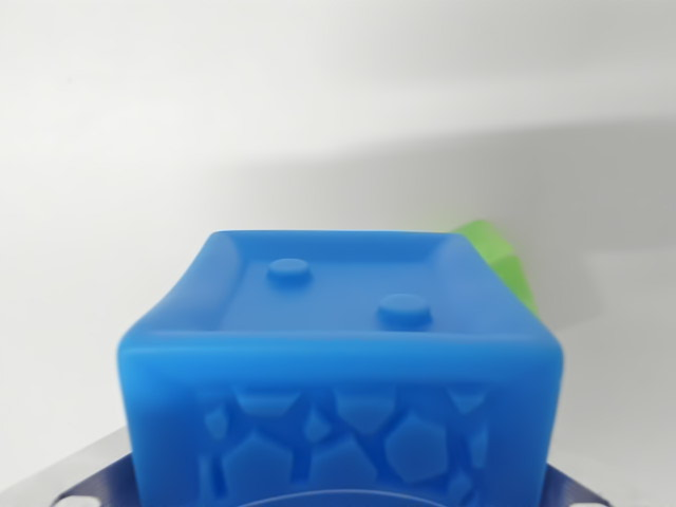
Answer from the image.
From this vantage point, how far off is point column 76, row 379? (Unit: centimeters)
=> I'd estimate 27.5 centimeters.
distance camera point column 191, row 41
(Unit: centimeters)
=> About 22.8 centimeters from the camera.
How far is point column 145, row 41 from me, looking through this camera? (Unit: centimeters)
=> Estimated at 22.8 centimeters.
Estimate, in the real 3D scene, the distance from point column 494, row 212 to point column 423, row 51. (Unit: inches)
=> The distance is about 3.1 inches.
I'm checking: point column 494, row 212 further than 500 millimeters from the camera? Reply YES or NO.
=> NO.
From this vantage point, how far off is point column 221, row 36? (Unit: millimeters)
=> I'd say 227 millimeters.
